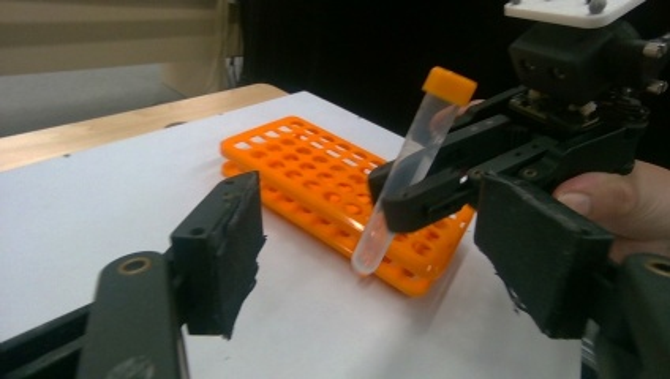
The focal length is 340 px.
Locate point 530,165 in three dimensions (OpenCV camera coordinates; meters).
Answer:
(0.095, -0.012, 0.166)

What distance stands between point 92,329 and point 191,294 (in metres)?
0.021

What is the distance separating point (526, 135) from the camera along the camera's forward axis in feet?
0.621

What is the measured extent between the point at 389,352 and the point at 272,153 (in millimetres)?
210

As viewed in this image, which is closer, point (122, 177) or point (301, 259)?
point (301, 259)

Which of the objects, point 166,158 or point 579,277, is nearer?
point 579,277

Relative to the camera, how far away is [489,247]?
92 mm

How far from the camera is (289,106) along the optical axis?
57.1 centimetres

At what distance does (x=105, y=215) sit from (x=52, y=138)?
19.2cm

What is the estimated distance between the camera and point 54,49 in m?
1.262

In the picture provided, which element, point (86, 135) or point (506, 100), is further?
point (86, 135)

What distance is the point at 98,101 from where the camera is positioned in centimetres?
180.8

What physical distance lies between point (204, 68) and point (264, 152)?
173.0 cm

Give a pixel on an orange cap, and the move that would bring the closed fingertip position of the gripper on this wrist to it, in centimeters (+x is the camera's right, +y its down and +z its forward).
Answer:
(449, 86), offset (3.8, -4.5, 3.2)

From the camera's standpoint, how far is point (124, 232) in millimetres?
289

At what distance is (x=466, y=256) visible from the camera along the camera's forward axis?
0.357 m

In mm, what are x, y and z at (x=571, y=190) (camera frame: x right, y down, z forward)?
(108, 0, 156)

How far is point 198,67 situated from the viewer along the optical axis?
1.869 m
